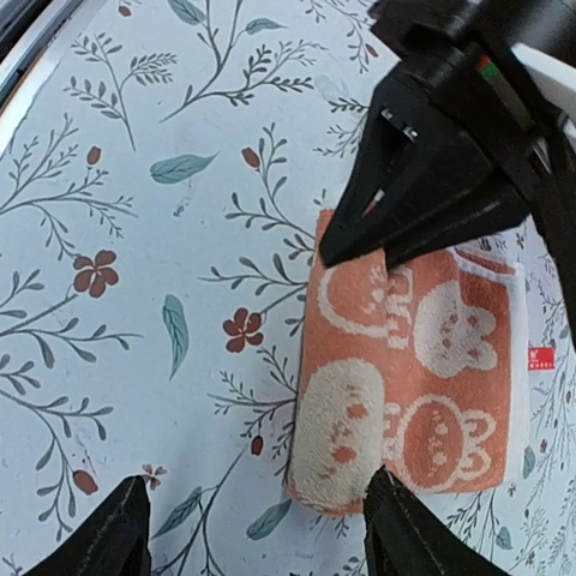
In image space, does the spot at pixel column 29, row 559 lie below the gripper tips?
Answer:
Yes.
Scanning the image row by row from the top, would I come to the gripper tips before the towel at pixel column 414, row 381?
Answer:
No.
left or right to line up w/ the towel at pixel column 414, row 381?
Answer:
That's right.
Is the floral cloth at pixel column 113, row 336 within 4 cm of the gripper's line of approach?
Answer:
no
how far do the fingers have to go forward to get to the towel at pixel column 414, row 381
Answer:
Roughly 0.08 m ahead of the tips.
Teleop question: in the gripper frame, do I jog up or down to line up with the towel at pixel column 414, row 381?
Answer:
It's down in the gripper's frame.
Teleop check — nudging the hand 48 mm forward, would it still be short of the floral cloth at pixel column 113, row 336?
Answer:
yes
